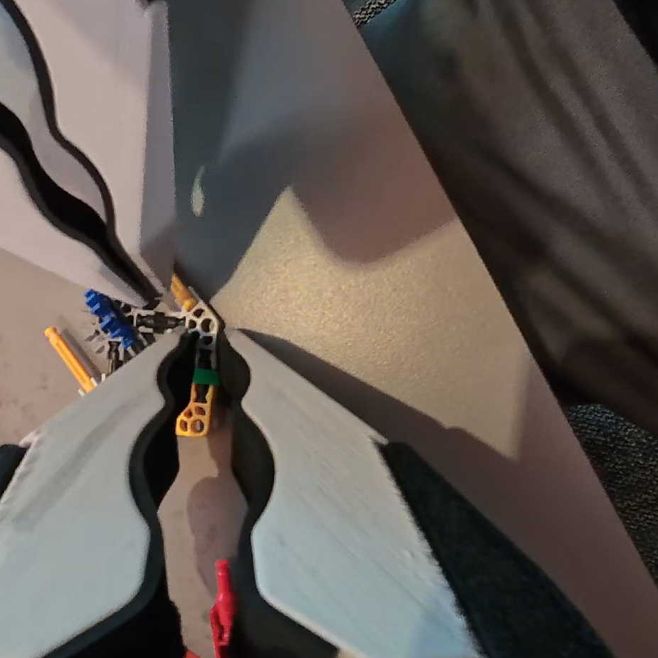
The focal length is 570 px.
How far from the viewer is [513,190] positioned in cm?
24.1

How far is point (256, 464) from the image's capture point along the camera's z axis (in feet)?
0.318

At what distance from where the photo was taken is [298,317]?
0.150 meters

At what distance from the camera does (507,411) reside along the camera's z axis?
0.142 metres

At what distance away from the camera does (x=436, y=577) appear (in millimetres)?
74
